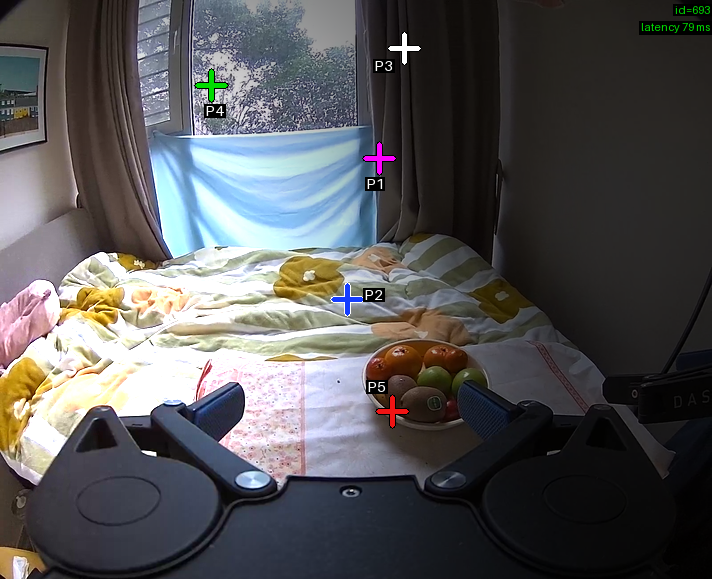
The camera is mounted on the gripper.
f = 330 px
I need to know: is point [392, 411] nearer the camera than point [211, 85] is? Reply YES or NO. YES
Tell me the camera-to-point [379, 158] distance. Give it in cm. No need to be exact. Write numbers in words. one hundred thirty-eight centimetres
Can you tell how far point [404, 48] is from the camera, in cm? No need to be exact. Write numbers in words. one hundred seven centimetres
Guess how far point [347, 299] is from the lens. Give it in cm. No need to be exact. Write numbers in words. one hundred eight centimetres
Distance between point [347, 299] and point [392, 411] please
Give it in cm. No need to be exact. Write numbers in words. sixty-five centimetres
